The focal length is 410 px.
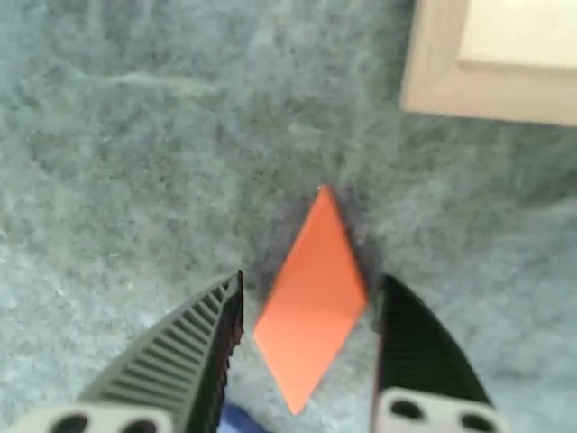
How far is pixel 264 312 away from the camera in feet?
0.386

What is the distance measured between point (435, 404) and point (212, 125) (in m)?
0.077

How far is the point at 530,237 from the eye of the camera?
0.346 ft

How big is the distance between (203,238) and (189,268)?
0.011 metres

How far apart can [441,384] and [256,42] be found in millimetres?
82

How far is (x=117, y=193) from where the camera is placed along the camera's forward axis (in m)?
0.112

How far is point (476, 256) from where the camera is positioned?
0.358 ft

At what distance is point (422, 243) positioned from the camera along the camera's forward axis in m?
0.109

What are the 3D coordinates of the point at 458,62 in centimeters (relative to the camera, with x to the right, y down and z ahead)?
(3.9, -3.2, 8.9)

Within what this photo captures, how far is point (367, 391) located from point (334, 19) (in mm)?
111

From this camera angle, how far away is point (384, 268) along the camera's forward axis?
113 millimetres

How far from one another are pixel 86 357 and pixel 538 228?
0.142 meters

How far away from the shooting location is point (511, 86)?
8.9cm

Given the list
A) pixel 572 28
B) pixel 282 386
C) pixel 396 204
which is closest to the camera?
pixel 572 28

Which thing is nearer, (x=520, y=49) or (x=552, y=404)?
(x=520, y=49)

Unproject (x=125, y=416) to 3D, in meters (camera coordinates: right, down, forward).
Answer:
(-0.026, 0.034, 0.069)

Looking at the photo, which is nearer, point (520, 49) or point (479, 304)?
point (520, 49)

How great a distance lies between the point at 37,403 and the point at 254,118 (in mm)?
133

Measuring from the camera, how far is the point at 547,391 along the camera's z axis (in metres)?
0.129

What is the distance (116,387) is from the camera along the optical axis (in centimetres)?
7.9

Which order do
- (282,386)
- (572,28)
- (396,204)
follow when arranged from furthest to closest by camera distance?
1. (282,386)
2. (396,204)
3. (572,28)

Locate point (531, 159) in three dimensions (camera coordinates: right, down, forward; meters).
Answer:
(0.060, -0.012, 0.098)
